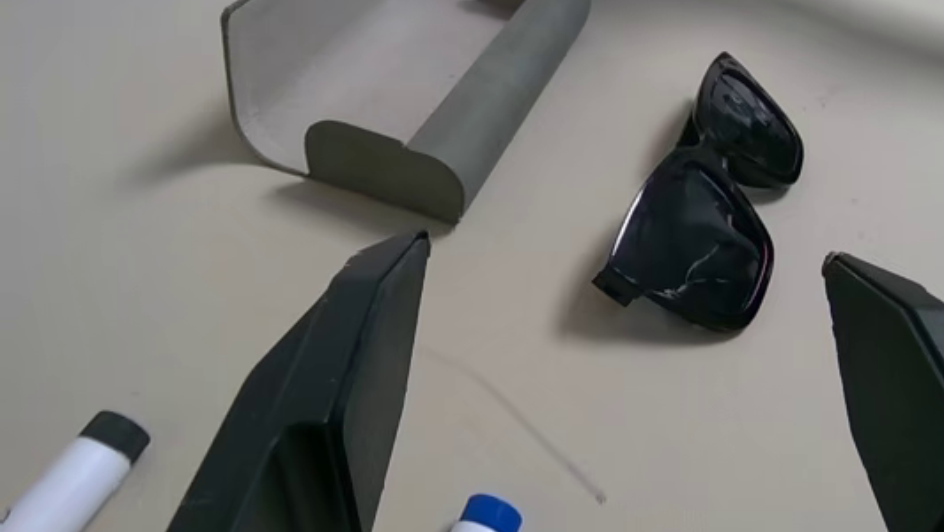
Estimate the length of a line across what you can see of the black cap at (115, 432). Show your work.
Real span ~ 1.3 cm
Opposite edges: (93, 420), (144, 449)
Apparent span = sqrt((144 - 93)**2 + (449 - 420)**2) = 59 px
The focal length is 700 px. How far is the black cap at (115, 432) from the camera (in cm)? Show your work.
Distance from the camera = focal length * real span / apparent span = 700 * 1.3 / 59 = 15.4 cm
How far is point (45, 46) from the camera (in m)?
0.273
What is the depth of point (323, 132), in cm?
22.7
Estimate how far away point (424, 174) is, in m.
0.227
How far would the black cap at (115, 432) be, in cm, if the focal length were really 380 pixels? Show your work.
Distance from the camera = focal length * real span / apparent span = 380 * 1.3 / 59 = 8.4 cm
